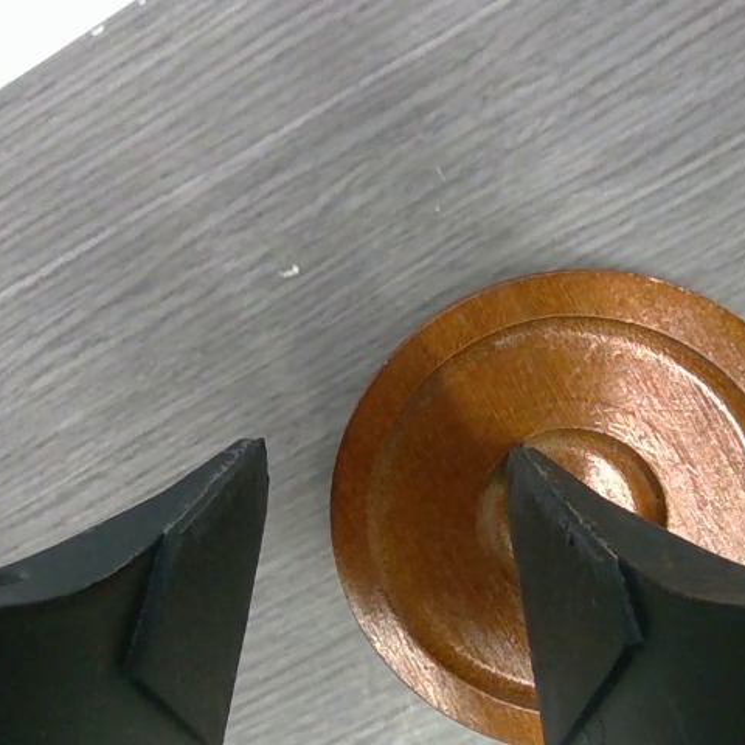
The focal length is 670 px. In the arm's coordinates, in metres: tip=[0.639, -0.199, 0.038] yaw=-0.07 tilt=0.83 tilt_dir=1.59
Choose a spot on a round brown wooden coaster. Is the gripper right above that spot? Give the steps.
Round brown wooden coaster: pixel (595, 365)
Going straight down, the gripper lands at: (385, 454)
Offset right in the picture ≈ 0.047 m
Offset up in the picture ≈ 0.020 m
Picture right, in the arm's axes = (cos(yaw), sin(yaw)) = (cos(-0.07), sin(-0.07)) = (0.998, -0.070)
Picture up, in the arm's axes = (-sin(yaw), cos(yaw)) = (0.070, 0.998)
Move = offset right · picture right + offset up · picture up = 0.047 · (0.998, -0.070) + 0.020 · (0.070, 0.998) = (0.048, 0.017) m
Target = tip + move = (0.639, -0.199) + (0.048, 0.017) = (0.687, -0.182) m
Length of the move = √(0.048² + 0.017²) = 0.051 m
Lined up (within 0.02 m)? 0.051 ≥ 0.02, so no
